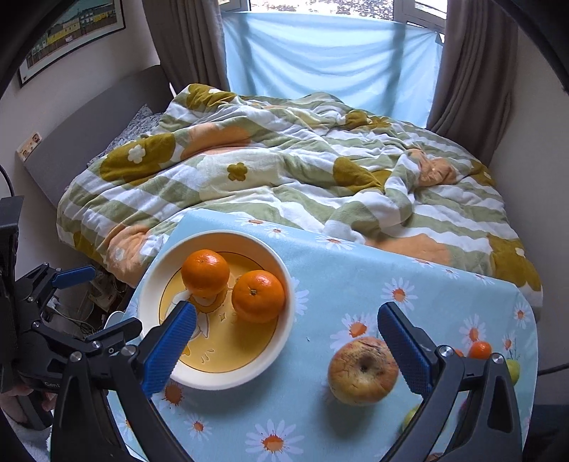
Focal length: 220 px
If this image had been mistakenly mirrored left-to-right, on which side of the small orange fruit at (258, 297) would the blotchy apple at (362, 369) appear, right or left?
(A) right (B) left
(B)
After rotating the image 180 degrees, is the small orange fruit at (258, 297) on the right or left of the blotchy apple?
(A) left (B) right
(B)
